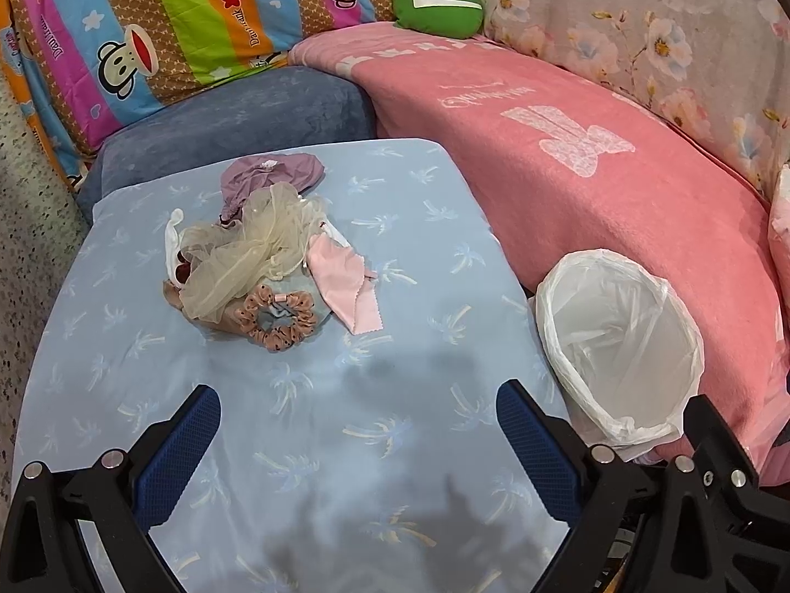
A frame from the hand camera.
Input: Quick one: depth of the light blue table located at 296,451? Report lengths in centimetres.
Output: Its depth is about 26.1 centimetres.
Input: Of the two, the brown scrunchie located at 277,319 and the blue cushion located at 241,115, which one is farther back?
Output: The blue cushion sits farther back.
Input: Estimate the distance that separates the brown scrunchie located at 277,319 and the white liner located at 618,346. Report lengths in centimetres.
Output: Close to 49.0 centimetres.
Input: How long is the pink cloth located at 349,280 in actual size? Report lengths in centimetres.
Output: I'd say 11.2 centimetres.
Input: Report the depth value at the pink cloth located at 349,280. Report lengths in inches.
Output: Somewhere near 13.3 inches.
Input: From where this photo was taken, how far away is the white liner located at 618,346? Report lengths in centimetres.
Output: Roughly 40.5 centimetres from the viewpoint.
